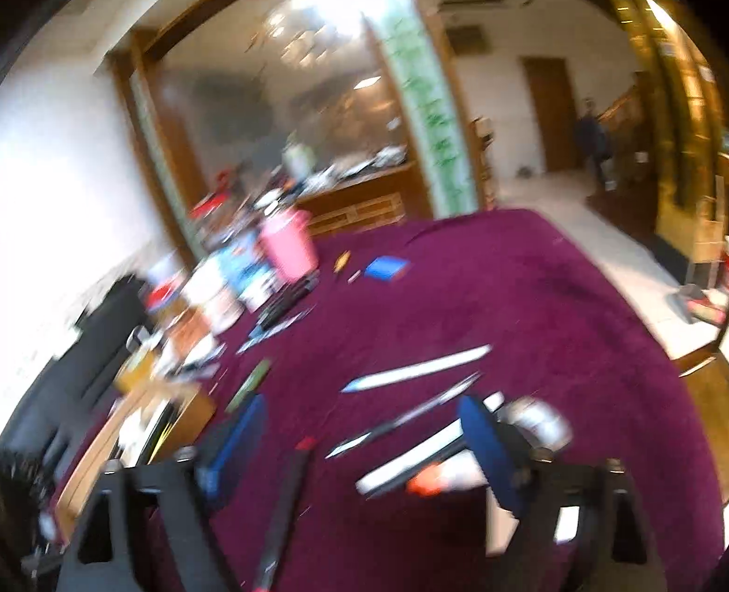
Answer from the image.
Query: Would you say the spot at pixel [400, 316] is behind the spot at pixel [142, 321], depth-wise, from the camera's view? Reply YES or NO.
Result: NO
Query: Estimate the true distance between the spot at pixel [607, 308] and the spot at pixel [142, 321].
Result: 171.3 centimetres
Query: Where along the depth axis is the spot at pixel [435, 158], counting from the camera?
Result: 119.5 centimetres
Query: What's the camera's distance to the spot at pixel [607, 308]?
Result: 23.8 centimetres
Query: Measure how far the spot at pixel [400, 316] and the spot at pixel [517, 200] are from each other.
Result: 325.5 centimetres
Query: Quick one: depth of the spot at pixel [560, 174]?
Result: 346.2 centimetres
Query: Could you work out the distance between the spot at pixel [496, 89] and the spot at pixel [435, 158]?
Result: 360.2 centimetres
